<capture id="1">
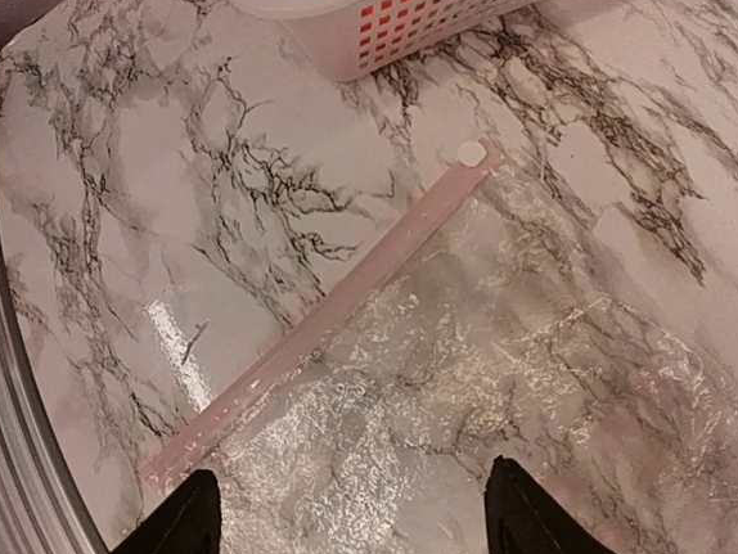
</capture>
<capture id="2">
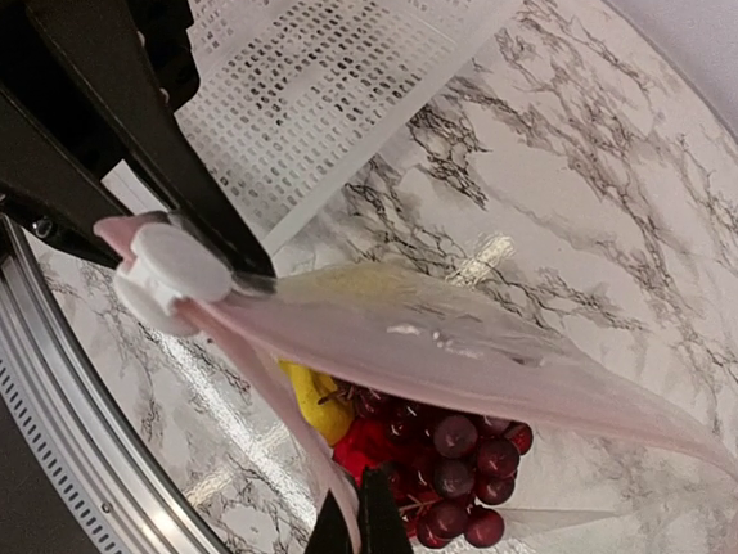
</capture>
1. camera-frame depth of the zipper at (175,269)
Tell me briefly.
Its depth is about 0.057 meters.
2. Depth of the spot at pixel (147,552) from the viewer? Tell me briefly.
0.345 meters or so.
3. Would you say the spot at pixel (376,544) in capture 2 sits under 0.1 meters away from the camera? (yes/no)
yes
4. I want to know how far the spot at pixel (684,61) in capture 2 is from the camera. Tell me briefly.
Roughly 0.401 meters from the viewpoint.
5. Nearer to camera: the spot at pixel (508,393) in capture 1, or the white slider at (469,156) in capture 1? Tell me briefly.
The spot at pixel (508,393) in capture 1, it seems.
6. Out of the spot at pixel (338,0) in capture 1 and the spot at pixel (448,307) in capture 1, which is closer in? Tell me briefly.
That's the spot at pixel (338,0) in capture 1.
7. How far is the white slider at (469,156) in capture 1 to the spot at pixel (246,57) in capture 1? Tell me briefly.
My estimate is 0.168 meters.
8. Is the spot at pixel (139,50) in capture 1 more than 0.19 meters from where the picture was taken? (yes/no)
yes
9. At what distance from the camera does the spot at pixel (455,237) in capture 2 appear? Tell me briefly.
Looks like 0.383 meters.
